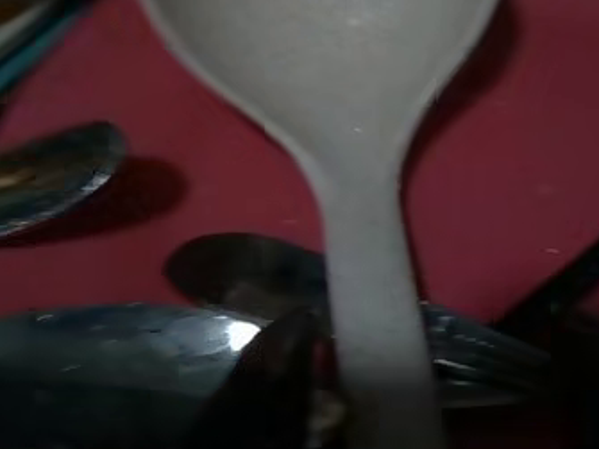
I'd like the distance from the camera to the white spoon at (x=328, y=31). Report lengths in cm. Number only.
14.3
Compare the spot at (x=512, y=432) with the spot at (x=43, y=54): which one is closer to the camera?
spot at (x=512, y=432)
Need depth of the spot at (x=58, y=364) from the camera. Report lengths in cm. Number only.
11.7
